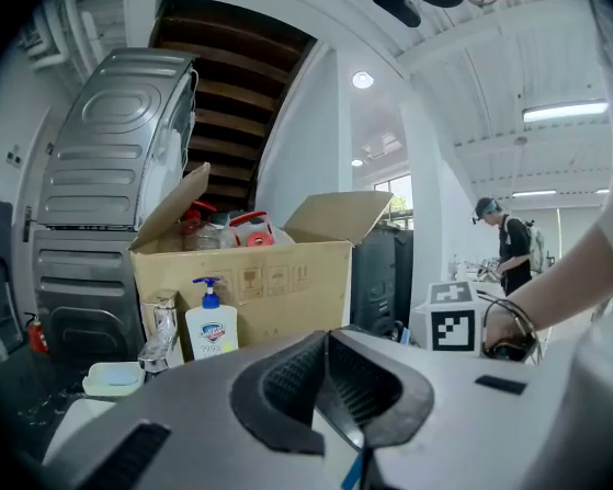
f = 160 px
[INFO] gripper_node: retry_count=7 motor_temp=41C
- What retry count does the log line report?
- 7 retries
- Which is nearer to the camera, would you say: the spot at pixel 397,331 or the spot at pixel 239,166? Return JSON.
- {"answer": "spot at pixel 397,331"}
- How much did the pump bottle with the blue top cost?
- I can't tell its price from the photo.
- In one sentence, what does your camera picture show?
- It shows a gripper reaching over a cluttered counter in a white indoor space, with a person working in the background.
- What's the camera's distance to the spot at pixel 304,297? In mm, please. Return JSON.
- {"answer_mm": 403}
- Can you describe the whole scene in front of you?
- My gripper is in the foreground, facing a counter with a faucet, a soap dish, a pump bottle and an open cardboard box full of items. Behind them are stacked metallic appliances and the underside of a wooden staircase. On the right, someone's arm is close by, and a person in dark clothes stands further back in a bright white room.
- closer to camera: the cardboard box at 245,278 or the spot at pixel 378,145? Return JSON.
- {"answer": "cardboard box at 245,278"}
